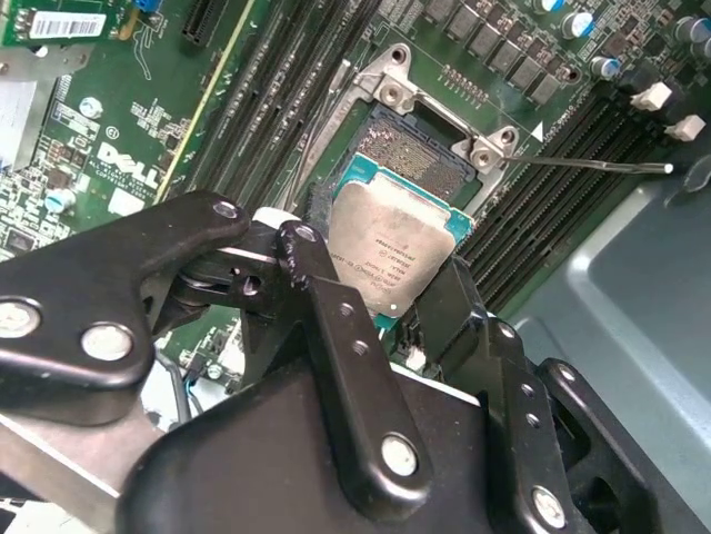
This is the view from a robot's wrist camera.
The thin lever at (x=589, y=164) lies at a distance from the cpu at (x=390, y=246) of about 11 centimetres.
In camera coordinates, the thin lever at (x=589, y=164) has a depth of 19 centimetres.
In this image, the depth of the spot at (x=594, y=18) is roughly 17 centimetres.
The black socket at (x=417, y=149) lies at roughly 18 centimetres from the camera.
